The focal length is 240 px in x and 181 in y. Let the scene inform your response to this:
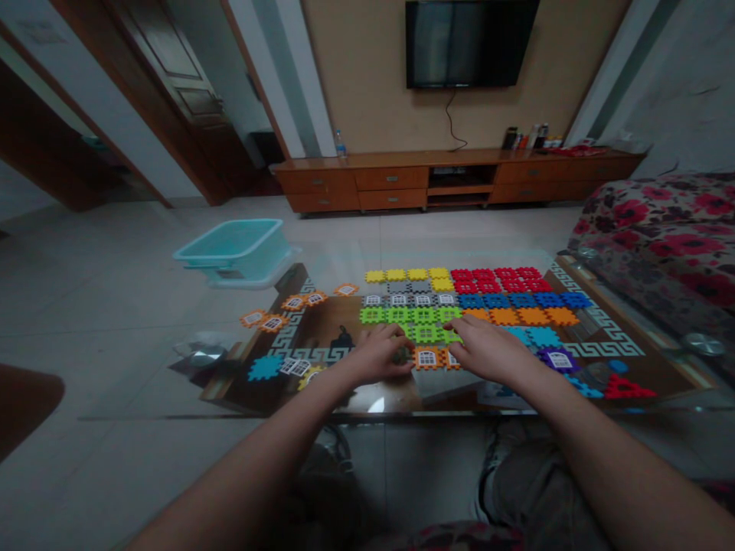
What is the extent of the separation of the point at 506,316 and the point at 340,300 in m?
0.724

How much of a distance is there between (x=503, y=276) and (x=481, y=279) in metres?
0.066

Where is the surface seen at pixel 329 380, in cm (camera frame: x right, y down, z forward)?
(-4.6, 17.8, 31.7)

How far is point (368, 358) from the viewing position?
0.349 metres

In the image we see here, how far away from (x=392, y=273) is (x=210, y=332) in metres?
0.537

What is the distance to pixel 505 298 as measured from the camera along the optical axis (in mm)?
504

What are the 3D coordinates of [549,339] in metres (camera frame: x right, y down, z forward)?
(0.349, 0.161, 0.405)

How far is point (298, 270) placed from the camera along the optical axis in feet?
2.882

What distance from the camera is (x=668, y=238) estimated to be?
2.168 feet

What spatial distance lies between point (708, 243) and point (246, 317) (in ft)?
4.531

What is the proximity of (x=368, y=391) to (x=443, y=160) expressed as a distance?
2.060 m

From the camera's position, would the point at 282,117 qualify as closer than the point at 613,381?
No

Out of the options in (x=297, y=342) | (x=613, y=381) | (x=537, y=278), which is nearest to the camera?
(x=613, y=381)

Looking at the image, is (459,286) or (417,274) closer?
(459,286)

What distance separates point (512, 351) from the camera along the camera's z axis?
0.252 meters

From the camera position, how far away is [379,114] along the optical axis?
166.5 centimetres

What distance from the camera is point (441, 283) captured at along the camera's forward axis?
1.879ft

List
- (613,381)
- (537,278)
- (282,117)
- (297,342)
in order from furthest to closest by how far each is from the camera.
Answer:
1. (282,117)
2. (297,342)
3. (537,278)
4. (613,381)

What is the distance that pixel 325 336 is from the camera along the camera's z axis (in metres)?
0.871

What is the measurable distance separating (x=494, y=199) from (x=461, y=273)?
4.866 ft

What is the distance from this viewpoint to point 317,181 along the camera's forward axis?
68.59 inches

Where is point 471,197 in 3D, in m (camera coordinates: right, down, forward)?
(0.833, -0.822, 1.774)
